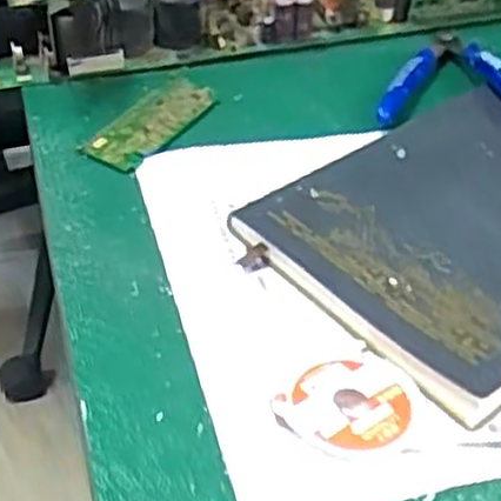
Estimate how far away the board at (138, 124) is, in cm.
47.2
